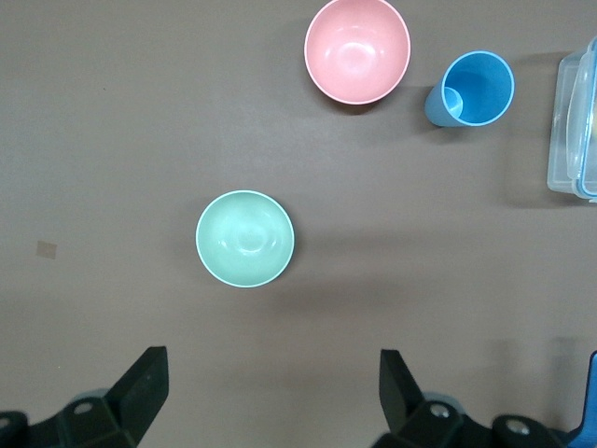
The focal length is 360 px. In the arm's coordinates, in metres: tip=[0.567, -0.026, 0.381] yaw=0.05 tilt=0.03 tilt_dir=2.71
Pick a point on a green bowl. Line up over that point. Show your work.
Green bowl: at (245, 233)
Spot straight below the gripper: (298, 239)
Error right in the picture ≈ -0.078 m
Error up in the picture ≈ 0.010 m
Picture right, in the arm's axes = (cos(yaw), sin(yaw)) = (cos(0.05), sin(0.05)) = (0.999, 0.050)
Picture up, in the arm's axes = (-sin(yaw), cos(yaw)) = (-0.050, 0.999)
Move = error right × picture right + error up × picture up = -0.078 × (0.999, 0.050) + 0.010 × (-0.050, 0.999) = (-0.078, 0.006) m
Goal = tip + move = (0.567, -0.026) + (-0.078, 0.006) = (0.489, -0.020) m
Length of the move = √((-0.078)² + 0.006²) = 0.078 m
Lined up before the move (within 0.02 m)? 0.078 ≥ 0.02, so no
